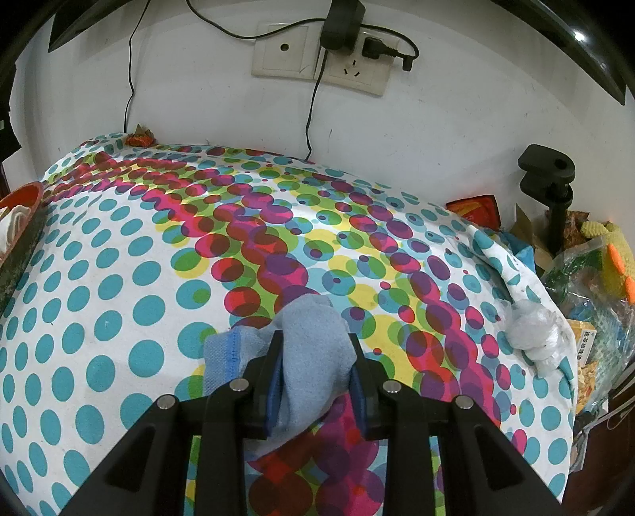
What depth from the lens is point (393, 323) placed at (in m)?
0.157

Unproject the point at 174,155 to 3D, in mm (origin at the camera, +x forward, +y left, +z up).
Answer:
(285, 202, 173)

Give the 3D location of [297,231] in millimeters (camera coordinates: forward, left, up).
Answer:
(207, 13, 36)

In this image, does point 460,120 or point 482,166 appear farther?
point 482,166

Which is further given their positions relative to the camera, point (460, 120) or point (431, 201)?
point (431, 201)

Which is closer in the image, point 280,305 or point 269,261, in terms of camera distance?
point 280,305

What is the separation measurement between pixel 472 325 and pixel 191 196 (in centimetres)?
28.8

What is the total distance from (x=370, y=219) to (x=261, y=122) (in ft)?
0.669

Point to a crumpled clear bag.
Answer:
(536, 334)

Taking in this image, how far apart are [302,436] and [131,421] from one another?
0.093 m

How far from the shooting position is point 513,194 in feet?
0.819

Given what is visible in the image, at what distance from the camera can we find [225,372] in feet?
0.324

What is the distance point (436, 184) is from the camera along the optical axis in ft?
0.935

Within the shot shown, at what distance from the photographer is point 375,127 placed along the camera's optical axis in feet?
0.840

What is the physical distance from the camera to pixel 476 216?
0.284 meters

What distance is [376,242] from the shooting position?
0.705ft

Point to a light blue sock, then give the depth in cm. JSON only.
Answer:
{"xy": [306, 357], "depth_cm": 8.9}

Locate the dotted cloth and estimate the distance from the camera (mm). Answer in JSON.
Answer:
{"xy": [119, 318], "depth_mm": 122}

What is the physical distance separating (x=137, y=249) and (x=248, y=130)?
23.1cm

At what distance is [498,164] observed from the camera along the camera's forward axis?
0.232 m
